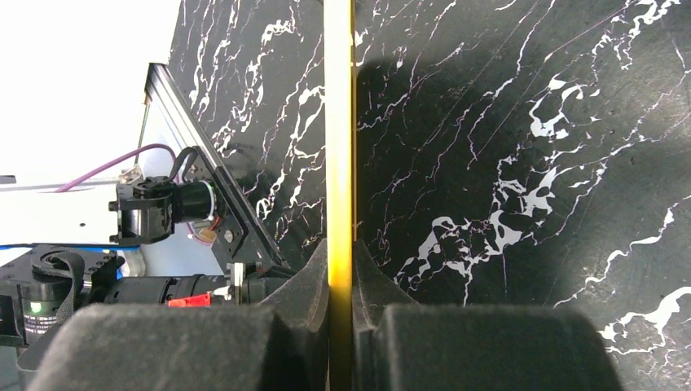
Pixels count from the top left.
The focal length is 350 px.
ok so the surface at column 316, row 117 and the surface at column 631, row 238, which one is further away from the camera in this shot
the surface at column 316, row 117
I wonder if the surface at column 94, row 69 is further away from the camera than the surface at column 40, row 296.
yes
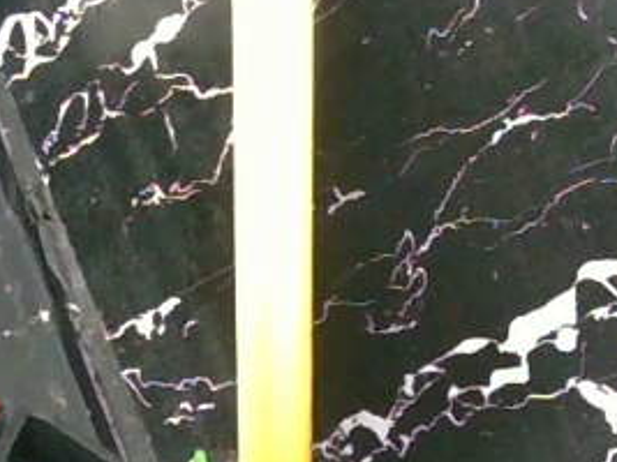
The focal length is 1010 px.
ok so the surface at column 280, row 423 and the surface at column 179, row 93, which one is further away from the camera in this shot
the surface at column 179, row 93
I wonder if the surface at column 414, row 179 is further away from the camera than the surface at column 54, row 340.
no
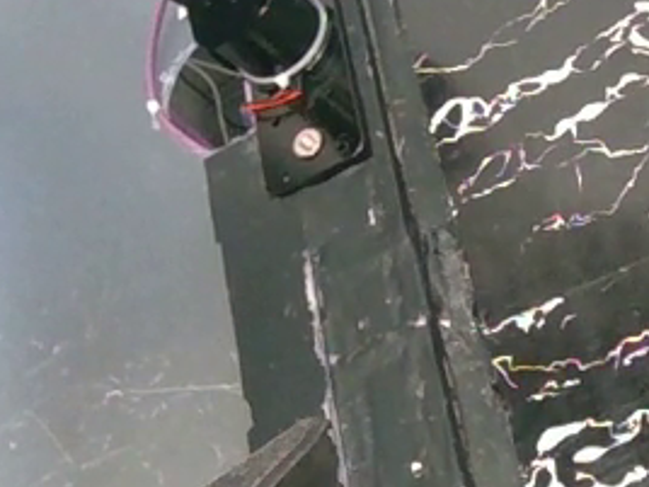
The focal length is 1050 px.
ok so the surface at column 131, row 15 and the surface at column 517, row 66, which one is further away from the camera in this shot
the surface at column 131, row 15
